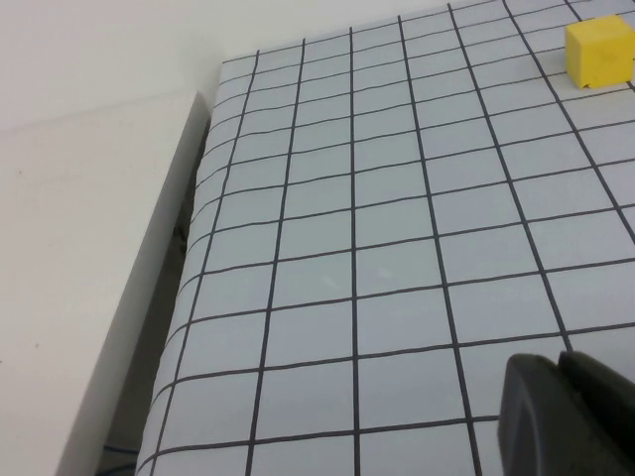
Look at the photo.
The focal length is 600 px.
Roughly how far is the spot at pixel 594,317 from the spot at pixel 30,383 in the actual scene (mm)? Roughly 330 mm.
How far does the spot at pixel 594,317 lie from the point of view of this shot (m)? Roughly 0.287 m.
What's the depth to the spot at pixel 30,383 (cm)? Roughly 38.3 cm.
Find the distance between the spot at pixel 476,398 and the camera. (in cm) Roughly 27.2 cm.
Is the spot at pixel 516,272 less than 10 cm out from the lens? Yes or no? No.
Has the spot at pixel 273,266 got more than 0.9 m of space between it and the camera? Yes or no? No.
